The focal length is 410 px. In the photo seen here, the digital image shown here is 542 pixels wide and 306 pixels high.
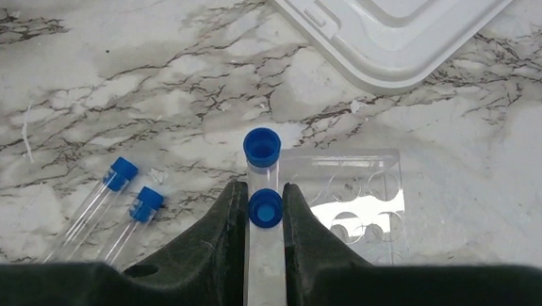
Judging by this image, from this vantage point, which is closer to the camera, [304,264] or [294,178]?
[304,264]

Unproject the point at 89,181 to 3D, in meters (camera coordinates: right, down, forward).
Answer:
(-0.101, 0.016, 0.230)

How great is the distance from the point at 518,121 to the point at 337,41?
120 mm

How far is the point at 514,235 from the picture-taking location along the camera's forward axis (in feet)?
0.72

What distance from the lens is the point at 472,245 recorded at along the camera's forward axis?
21.9 centimetres

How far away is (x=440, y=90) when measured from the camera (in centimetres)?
24.8

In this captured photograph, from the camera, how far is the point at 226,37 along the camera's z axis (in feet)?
0.85

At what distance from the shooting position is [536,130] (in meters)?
0.24

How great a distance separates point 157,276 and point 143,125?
0.599 feet

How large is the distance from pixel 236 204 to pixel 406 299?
0.09m

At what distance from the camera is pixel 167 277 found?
7.0 centimetres

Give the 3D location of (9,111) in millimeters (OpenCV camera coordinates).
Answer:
(-154, -25, 243)

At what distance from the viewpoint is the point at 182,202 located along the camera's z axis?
0.23m

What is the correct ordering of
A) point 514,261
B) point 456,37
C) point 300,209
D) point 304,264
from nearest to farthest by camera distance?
point 304,264
point 300,209
point 514,261
point 456,37

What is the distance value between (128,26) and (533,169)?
261 millimetres

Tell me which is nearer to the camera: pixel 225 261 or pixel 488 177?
pixel 225 261

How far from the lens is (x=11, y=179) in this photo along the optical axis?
0.23 meters

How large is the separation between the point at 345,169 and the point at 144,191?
0.362ft

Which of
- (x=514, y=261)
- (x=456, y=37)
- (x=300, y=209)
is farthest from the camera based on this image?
(x=456, y=37)

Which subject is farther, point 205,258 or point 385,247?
point 385,247

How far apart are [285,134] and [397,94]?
2.87 inches

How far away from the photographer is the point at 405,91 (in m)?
0.24

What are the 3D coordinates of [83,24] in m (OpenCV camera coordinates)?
(-0.120, -0.082, 0.261)
